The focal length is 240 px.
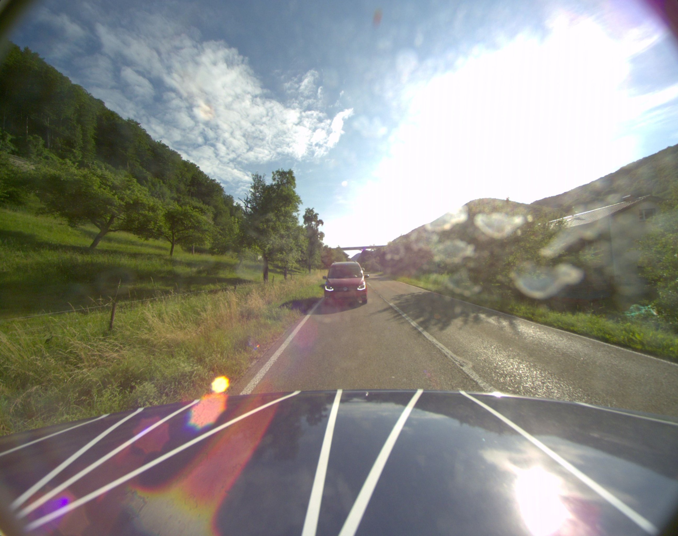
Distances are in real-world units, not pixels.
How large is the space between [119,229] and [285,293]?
47.2 ft

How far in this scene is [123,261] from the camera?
14.6m

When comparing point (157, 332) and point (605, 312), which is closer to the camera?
point (157, 332)

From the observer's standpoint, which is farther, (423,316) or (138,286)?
(138,286)

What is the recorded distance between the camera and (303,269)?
44.8 m

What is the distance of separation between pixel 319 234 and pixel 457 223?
77.0 feet

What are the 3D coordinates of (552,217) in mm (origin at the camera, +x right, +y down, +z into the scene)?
(21696, -5422, 24413)

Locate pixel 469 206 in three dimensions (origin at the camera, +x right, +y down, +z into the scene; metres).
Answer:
(8.92, -4.41, 16.48)

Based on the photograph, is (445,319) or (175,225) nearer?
(445,319)

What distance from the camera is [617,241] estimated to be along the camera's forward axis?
75.5ft

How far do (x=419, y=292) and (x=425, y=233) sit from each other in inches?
952

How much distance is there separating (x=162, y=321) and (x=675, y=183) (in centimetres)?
2676

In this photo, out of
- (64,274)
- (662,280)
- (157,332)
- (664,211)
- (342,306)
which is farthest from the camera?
(664,211)

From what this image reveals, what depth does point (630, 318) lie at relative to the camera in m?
11.1

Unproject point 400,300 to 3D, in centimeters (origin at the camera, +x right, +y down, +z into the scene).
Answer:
(285, 139, 1128)

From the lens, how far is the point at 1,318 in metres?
7.01

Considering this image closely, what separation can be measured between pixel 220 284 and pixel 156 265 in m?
4.57

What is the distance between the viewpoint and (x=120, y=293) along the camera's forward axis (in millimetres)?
11061

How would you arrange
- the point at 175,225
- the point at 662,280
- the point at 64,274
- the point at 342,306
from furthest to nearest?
the point at 175,225, the point at 64,274, the point at 342,306, the point at 662,280

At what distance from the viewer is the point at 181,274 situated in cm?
1609

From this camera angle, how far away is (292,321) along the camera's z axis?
726cm

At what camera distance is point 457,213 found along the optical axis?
1602 cm

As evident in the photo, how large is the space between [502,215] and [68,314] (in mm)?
21312
